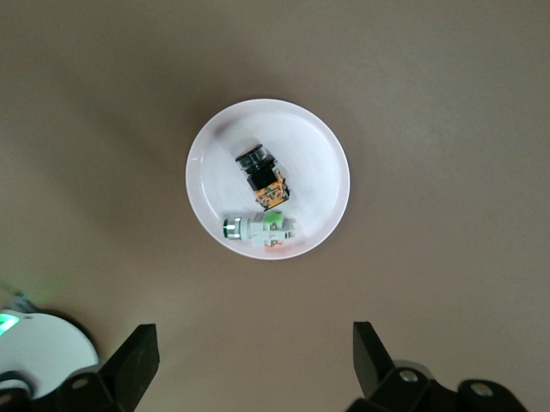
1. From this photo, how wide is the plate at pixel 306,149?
Around 183 mm.
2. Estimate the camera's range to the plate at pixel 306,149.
Around 363 mm.
